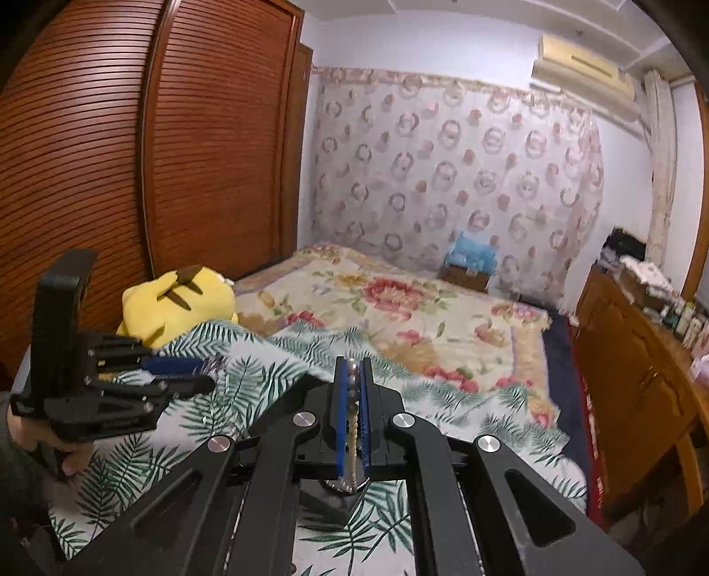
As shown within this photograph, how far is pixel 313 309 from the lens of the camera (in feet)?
3.425

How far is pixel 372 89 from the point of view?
1646 mm

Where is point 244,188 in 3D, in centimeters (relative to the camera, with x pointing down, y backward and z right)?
(-48.0, -105.9, -47.3)

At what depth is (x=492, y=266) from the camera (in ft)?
5.776

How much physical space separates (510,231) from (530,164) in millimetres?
535

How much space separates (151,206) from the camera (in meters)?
0.674

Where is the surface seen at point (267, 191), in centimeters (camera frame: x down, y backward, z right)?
(-51.9, -120.1, -40.9)

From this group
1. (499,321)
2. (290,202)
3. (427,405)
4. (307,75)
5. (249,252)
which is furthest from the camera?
(307,75)

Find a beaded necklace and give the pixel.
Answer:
[352, 420]

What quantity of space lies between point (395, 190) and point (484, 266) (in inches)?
33.98

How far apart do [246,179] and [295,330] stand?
703 mm

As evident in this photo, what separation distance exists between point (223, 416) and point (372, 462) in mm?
308

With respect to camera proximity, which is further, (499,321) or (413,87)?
(413,87)

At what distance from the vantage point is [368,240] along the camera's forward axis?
86.77 inches

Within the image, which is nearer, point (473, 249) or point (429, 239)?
point (473, 249)

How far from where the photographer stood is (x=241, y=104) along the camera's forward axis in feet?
2.763

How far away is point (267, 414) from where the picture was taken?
0.261m

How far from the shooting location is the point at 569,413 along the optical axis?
61.5 centimetres
